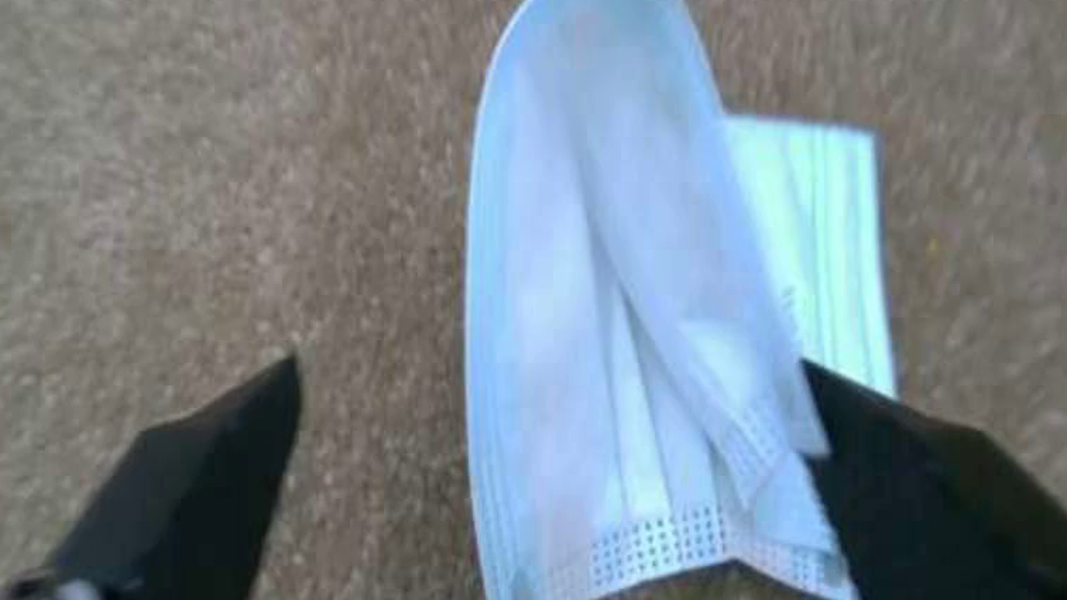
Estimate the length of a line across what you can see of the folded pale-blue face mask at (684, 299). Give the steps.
Actual span ≈ 9.3 cm
Edge pixels: (466, 315), (880, 286)
Span in the image = sqrt((880 - 466)^2 + (315 - 286)^2) = 415 px
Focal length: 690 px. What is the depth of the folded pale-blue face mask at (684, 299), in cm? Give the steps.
Distance from the camera = focal length * actual span / span in the image = 690 * 9.3 / 415 = 15.5 cm
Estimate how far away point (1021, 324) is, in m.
0.147
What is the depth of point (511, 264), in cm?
15.3
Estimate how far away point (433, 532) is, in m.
0.142
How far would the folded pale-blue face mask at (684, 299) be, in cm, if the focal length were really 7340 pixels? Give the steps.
Distance from the camera = focal length * actual span / span in the image = 7340 * 9.3 / 415 = 164.5 cm
